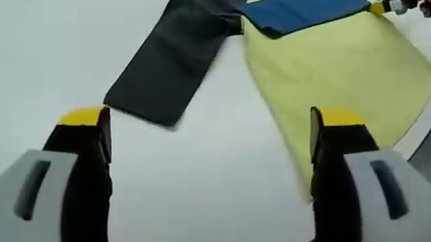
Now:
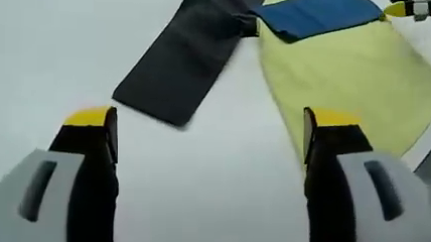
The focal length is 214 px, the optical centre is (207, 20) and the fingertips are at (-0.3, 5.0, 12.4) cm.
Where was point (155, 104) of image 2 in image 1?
[145, 107]
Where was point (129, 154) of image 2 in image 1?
[122, 156]
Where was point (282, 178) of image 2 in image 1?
[275, 177]
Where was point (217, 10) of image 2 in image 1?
[201, 11]
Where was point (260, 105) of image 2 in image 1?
[248, 102]
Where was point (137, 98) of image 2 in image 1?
[127, 101]
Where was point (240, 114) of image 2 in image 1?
[228, 112]
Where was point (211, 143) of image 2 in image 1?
[202, 142]
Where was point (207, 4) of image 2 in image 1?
[191, 6]
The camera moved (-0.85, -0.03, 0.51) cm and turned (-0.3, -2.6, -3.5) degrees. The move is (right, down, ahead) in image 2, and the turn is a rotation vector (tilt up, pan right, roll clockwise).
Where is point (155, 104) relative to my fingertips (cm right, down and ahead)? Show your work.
In image 1: (145, 107)
Lens distortion: too large to triangulate
Depth: about 20.1 cm
Right of the camera: about -5.3 cm
Down from the camera: about 8.5 cm
Offset = (right, down, depth) - fingertips = (-5.3, 8.5, 20.1) - (-0.3, 5.0, 12.4) = (-5.0, 3.5, 7.7) cm
Would closing now pinch that exact spot? no
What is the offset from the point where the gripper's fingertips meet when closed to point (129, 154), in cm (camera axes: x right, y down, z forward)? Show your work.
In image 1: (122, 156)
Lens distortion: too large to triangulate
Depth: about 15.6 cm
Right of the camera: about -7.1 cm
Down from the camera: about 12.1 cm
Offset = (right, down, depth) - fingertips = (-7.1, 12.1, 15.6) - (-0.3, 5.0, 12.4) = (-6.8, 7.1, 3.2) cm
Would closing now pinch that exact spot? no
